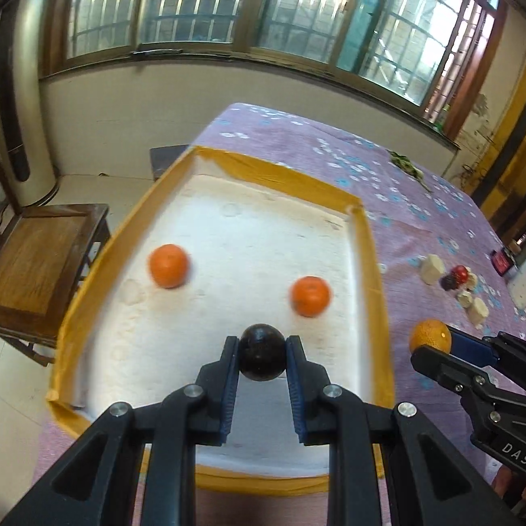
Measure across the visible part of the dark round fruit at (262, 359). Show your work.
Real span ≈ 2.9 cm
Endpoints: (262, 323), (262, 381)
Apparent span = 381 - 323 = 58 px
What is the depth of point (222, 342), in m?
0.186
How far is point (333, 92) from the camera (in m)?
0.964
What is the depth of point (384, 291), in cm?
26.6
